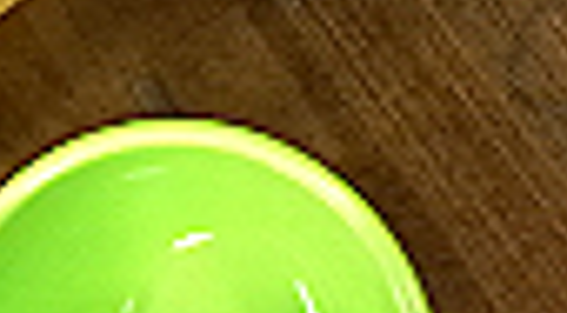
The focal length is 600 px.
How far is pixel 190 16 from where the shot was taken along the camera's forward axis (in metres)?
0.903

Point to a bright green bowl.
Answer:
(176, 303)

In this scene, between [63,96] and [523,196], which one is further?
[63,96]

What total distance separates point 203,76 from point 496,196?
45.2 cm

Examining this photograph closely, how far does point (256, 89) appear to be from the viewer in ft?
2.876

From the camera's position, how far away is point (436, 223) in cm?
80.2

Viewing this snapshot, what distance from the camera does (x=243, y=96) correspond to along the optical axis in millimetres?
885

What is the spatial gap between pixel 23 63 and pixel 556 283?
34.78 inches

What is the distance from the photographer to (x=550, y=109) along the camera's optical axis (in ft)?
2.444

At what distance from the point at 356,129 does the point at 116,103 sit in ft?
1.267

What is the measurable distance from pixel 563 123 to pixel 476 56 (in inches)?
5.47

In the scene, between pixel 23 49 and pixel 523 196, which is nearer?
pixel 523 196

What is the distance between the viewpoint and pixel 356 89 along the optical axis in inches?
32.57

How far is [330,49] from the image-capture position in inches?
32.84

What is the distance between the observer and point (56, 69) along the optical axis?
3.284 ft

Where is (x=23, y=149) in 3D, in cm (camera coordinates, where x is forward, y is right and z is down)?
(104.0, -42.9, -1.3)

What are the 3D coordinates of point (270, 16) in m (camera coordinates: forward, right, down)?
(0.859, -0.018, -0.201)
